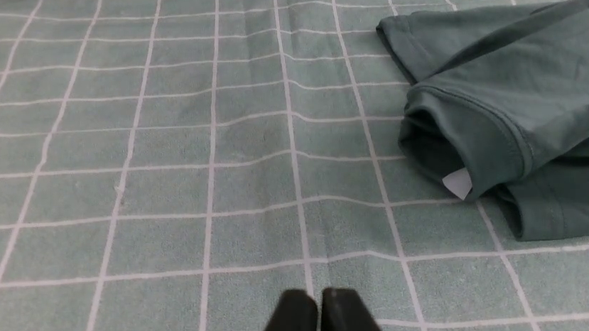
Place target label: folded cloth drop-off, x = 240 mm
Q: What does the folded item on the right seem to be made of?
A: Woven fabric
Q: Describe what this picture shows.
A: A folded dark green-grey garment or cloth with a small white tag lies on a green sheet with a pale grid pattern, with dark gripper tips at the bottom edge.
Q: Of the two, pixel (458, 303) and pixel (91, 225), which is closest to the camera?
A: It looks like pixel (458, 303) is nearer.
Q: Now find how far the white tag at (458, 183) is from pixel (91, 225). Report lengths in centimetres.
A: Best guess: 18.2 cm.
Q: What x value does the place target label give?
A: 240 mm
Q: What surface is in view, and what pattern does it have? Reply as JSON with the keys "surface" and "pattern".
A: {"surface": "green cloth sheet", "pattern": "pale grid lines"}
